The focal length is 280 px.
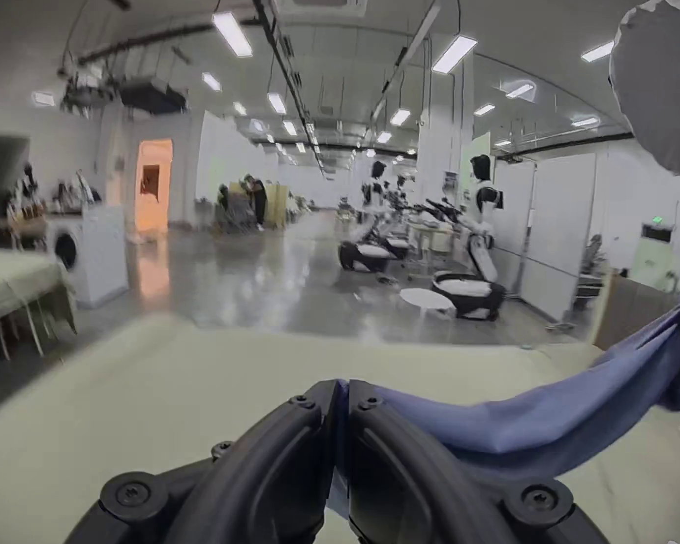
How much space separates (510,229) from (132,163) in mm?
8669

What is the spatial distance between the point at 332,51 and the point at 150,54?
495.2 cm

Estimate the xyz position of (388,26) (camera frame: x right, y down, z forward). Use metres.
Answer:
(1.083, -5.521, 4.610)

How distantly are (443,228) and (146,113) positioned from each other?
25.592ft

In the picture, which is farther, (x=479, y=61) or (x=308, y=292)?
(x=479, y=61)

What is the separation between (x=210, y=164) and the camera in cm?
656.7

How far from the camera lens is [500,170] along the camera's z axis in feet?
11.816

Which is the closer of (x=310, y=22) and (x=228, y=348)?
(x=228, y=348)

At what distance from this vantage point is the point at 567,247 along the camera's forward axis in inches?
88.96

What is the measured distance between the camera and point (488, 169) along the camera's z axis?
227.9 cm

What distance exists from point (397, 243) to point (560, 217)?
290.4 centimetres

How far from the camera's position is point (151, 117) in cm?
558.4

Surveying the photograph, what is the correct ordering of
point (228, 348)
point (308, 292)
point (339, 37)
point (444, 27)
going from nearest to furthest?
point (228, 348)
point (308, 292)
point (444, 27)
point (339, 37)

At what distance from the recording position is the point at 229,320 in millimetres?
2114

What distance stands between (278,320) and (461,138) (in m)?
5.640

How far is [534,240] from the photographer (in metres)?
2.857

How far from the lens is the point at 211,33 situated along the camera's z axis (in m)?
4.721

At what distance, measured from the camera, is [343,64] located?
635.9 centimetres

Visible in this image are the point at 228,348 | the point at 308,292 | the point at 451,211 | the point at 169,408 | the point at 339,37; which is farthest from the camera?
the point at 339,37

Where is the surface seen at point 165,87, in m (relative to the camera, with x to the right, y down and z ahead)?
(-3.980, -4.146, 4.588)

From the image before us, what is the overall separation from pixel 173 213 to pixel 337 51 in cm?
602.4

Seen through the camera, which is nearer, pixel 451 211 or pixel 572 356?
pixel 572 356

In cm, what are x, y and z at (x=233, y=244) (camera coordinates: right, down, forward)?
(-211.5, -53.7, 530.8)
